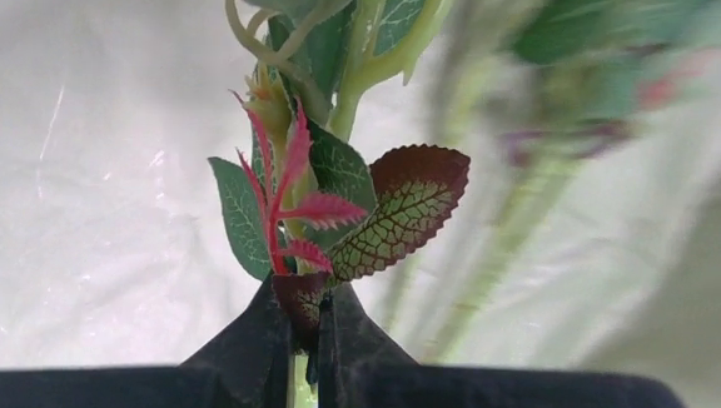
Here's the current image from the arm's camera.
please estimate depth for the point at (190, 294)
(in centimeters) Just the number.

22.6

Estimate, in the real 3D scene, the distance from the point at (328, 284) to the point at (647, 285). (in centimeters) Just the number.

25.2

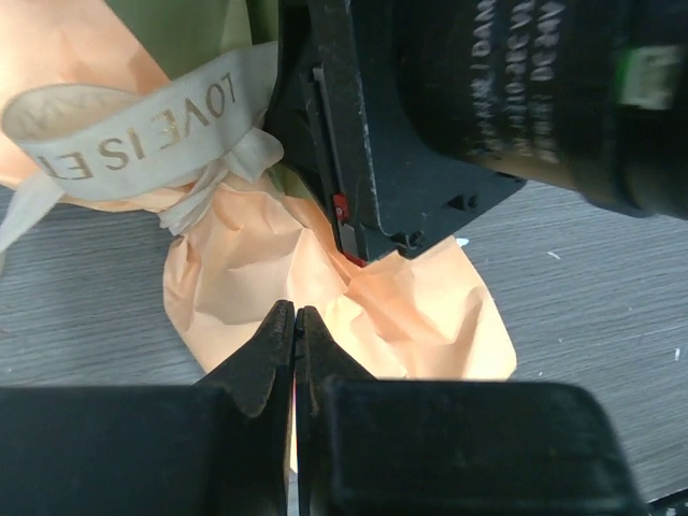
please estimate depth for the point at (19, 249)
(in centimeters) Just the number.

18.0

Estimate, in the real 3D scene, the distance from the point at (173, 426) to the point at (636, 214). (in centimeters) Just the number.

7.6

